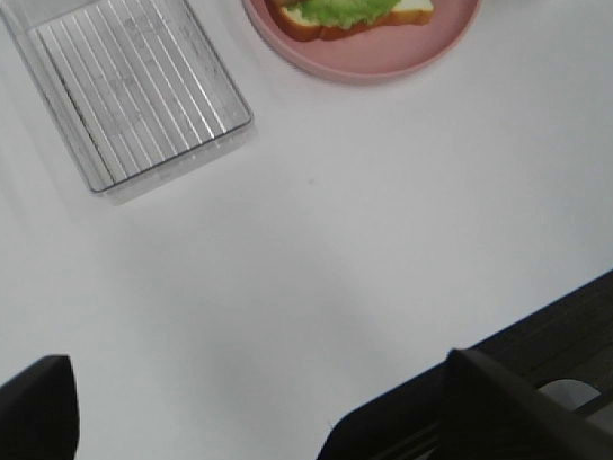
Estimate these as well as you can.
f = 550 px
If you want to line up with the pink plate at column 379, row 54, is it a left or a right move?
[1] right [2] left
1
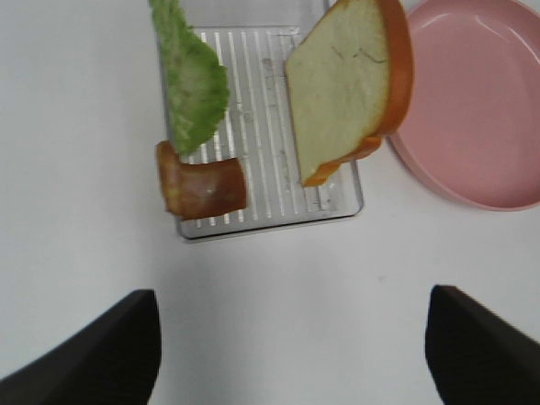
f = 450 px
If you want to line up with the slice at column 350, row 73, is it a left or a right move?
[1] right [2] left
1
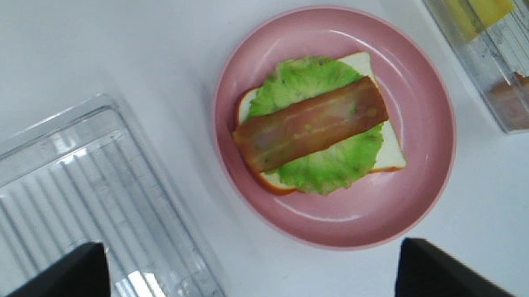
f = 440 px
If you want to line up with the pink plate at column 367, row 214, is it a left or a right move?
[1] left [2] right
2
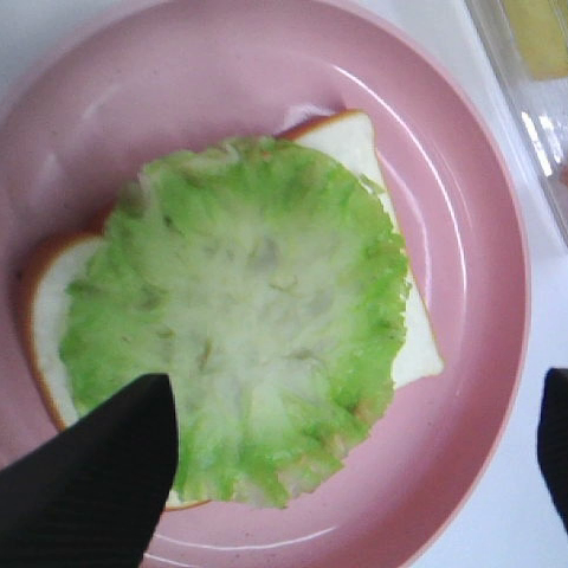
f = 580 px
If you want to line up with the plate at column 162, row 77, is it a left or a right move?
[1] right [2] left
2
